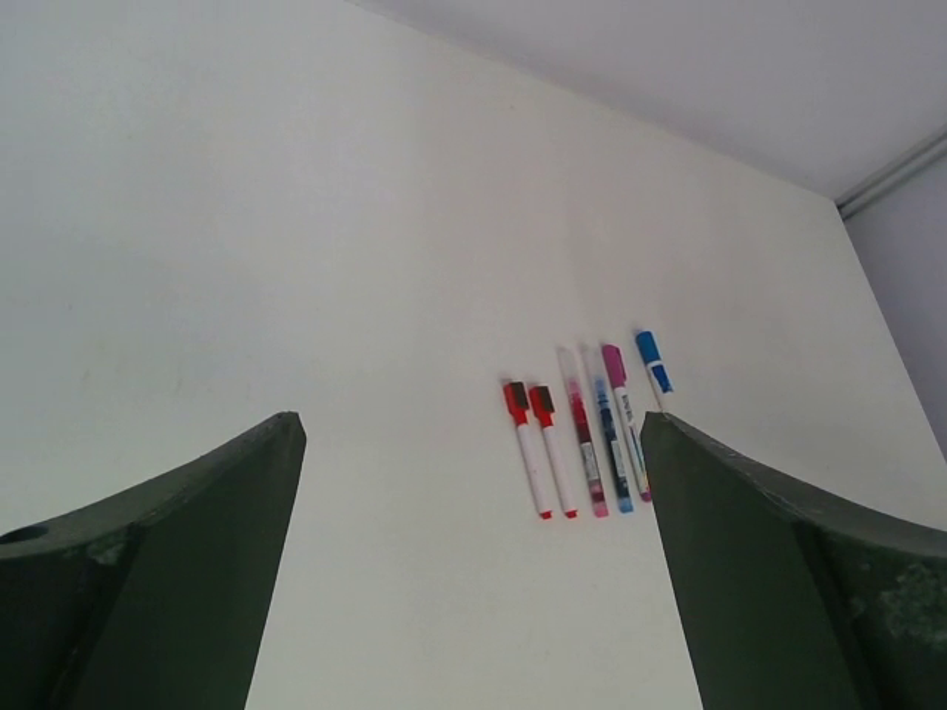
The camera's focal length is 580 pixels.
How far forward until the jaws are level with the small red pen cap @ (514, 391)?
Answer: 18.5 cm
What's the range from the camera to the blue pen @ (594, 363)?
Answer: 51.3 cm
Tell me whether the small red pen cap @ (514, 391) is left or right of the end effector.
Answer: right
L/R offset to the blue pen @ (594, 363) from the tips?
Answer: 10.7 cm right
